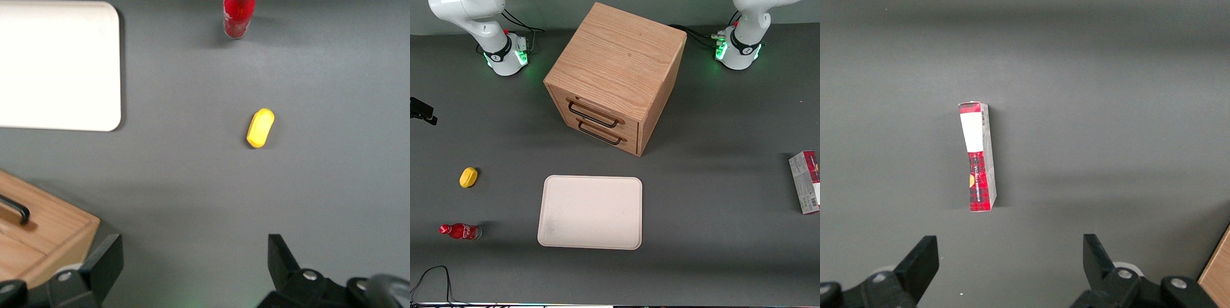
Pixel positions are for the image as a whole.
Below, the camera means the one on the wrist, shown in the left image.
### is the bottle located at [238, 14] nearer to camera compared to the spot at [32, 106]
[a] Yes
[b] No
[a]

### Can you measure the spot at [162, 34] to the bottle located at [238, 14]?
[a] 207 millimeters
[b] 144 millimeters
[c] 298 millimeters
[a]

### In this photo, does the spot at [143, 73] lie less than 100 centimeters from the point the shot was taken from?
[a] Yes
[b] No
[a]

